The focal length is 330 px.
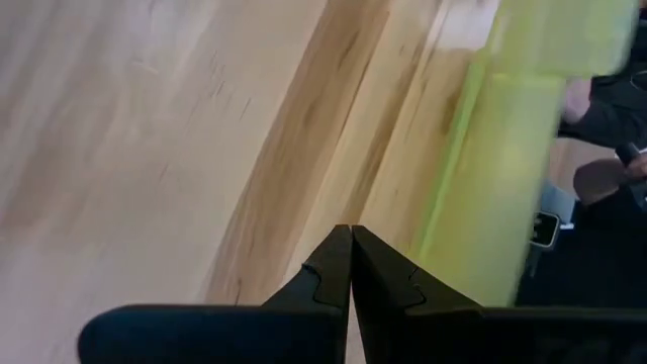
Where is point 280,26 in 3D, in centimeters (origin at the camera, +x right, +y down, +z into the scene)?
(-2.1, -7.5, 15.4)

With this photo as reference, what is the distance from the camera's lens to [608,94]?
1228 millimetres

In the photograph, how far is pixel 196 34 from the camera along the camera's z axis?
12.8 cm

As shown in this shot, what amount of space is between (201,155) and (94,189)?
4.0cm

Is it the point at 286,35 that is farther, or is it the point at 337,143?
the point at 337,143

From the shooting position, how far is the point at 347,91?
0.636 ft

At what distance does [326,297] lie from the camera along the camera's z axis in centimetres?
6.1

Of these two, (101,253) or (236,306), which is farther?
(101,253)

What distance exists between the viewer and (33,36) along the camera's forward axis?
0.096 metres

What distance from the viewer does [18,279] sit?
105 millimetres

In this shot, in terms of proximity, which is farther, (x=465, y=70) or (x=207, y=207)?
(x=465, y=70)

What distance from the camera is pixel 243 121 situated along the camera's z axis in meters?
0.149

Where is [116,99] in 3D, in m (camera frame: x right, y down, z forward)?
(-0.073, -0.030, 0.113)

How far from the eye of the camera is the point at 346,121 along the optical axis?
0.197 metres

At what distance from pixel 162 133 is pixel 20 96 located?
41mm

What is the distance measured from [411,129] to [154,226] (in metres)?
0.191

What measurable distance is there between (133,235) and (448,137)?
0.838 ft
